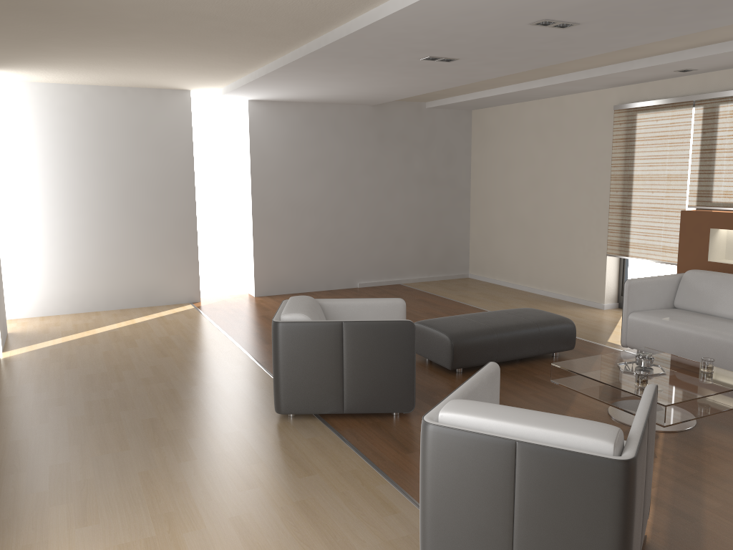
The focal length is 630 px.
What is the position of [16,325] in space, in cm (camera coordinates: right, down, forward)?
(-375, 54, 681)

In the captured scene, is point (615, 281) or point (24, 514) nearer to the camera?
point (24, 514)

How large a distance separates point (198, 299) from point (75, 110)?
8.52 ft

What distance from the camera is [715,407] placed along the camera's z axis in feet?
12.4

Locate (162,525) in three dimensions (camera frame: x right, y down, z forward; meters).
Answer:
(-0.93, 1.14, 2.88)

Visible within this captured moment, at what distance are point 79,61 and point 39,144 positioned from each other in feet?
5.62

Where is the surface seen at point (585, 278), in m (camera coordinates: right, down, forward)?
(2.64, 0.05, 7.63)

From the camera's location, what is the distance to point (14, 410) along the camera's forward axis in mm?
4316

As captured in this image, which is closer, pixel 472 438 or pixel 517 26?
pixel 472 438

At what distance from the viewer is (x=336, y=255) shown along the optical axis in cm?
877

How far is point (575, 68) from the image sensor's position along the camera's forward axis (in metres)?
6.25

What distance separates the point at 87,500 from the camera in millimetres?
3103

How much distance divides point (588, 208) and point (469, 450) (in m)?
5.90

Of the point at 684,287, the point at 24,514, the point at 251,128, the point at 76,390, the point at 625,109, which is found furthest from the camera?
the point at 251,128

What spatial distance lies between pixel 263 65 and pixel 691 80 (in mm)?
4150

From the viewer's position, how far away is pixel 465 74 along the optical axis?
6084mm

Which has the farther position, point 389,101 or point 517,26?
point 389,101

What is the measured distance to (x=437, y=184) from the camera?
9326 mm

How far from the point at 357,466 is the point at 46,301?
5.28 m

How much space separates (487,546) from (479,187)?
24.8 feet

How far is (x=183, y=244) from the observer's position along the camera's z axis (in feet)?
25.7

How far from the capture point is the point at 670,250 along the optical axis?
6.54 m

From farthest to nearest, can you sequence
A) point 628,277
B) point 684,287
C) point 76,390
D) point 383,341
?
point 628,277 > point 684,287 > point 76,390 > point 383,341
